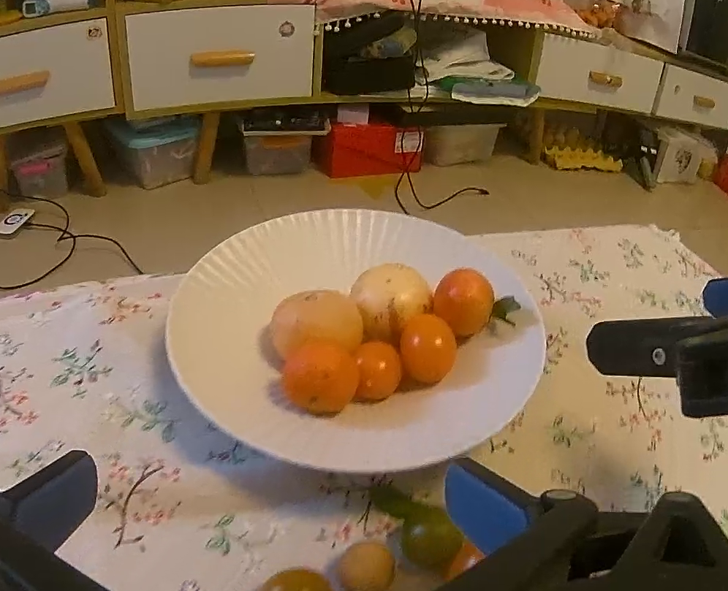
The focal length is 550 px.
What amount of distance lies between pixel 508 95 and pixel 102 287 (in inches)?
41.57

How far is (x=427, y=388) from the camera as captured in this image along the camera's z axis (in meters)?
0.293

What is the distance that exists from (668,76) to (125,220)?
4.830ft

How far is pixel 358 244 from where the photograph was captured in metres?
0.368

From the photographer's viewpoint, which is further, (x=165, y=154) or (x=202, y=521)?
(x=165, y=154)

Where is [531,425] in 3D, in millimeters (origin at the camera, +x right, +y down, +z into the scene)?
(99, 73, 301)

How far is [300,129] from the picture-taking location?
1.085m

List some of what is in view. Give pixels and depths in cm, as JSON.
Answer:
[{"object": "plate", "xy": [215, 317], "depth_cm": 30.4}]

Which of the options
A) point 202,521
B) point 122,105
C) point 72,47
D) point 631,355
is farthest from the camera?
point 122,105

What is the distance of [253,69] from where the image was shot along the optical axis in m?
0.978

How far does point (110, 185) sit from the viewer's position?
3.538 feet

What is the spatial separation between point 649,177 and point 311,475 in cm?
152.4

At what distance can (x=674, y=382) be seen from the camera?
347mm

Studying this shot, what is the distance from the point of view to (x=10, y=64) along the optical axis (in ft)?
2.545

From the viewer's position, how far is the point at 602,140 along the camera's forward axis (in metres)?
1.488

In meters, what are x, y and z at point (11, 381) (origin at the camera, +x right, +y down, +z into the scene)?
(-0.205, 0.049, 0.269)

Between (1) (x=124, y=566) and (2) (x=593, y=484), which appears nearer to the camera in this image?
(1) (x=124, y=566)

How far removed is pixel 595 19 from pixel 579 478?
1449 millimetres
